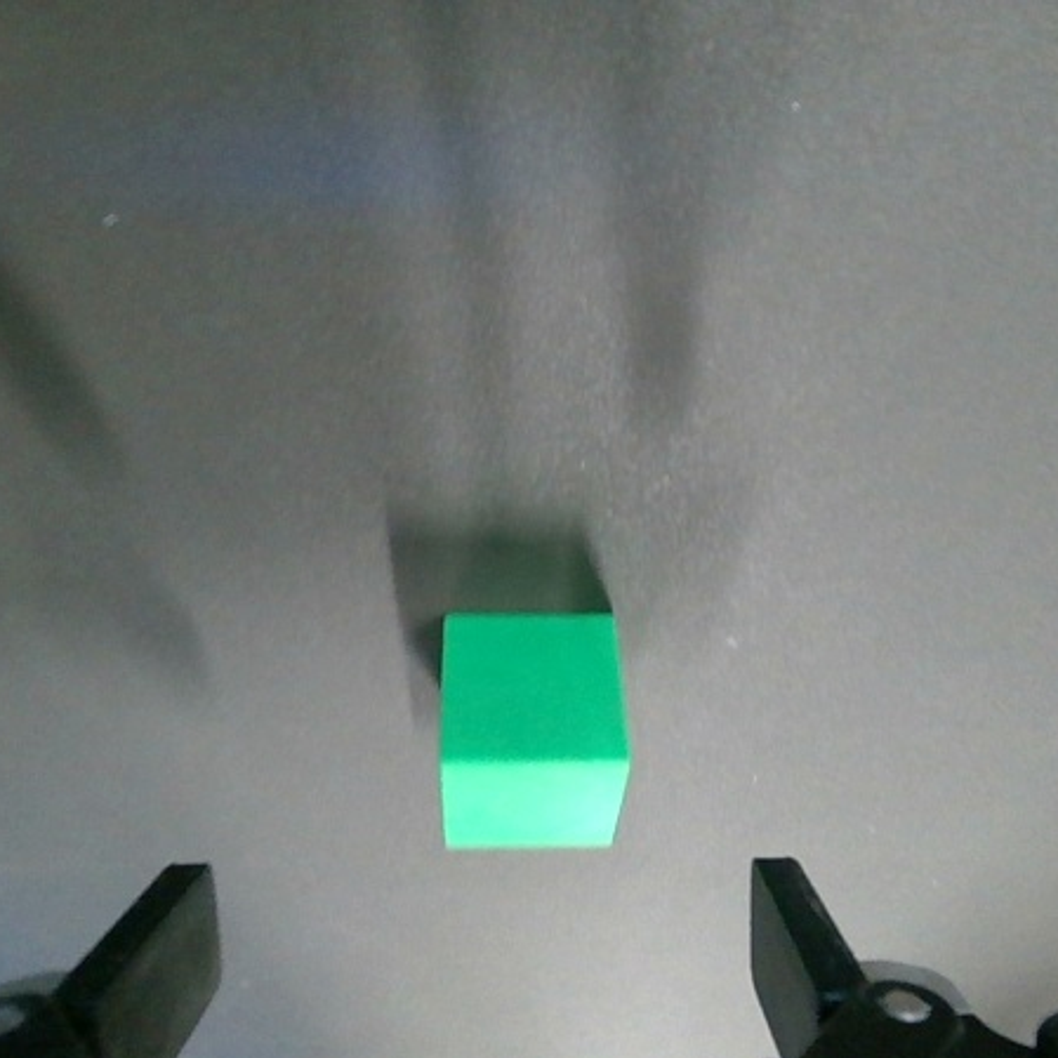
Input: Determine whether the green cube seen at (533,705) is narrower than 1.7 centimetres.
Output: No.
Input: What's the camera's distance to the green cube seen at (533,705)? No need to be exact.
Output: About 17 centimetres.
